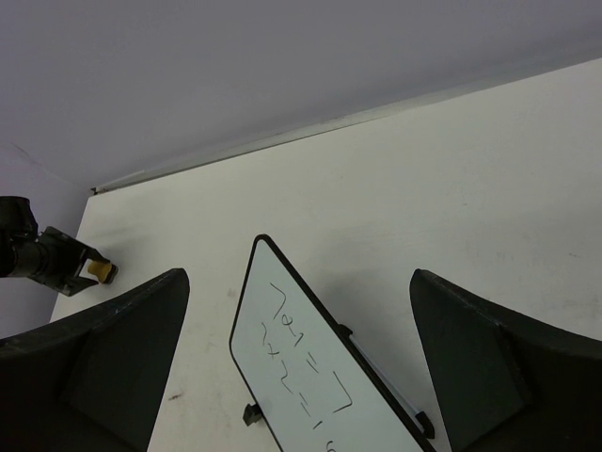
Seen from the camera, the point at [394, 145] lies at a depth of 52.6 centimeters.
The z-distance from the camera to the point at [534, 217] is 40.1 centimeters.
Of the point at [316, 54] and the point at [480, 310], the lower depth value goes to the point at [480, 310].
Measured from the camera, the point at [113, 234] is 77.9 centimeters away.
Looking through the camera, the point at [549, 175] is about 41.0 centimeters away.
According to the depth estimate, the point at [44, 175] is 85.4 centimeters from the camera.
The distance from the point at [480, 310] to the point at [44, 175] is 100.2 centimeters.
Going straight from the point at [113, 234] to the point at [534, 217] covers 75.3 centimeters.
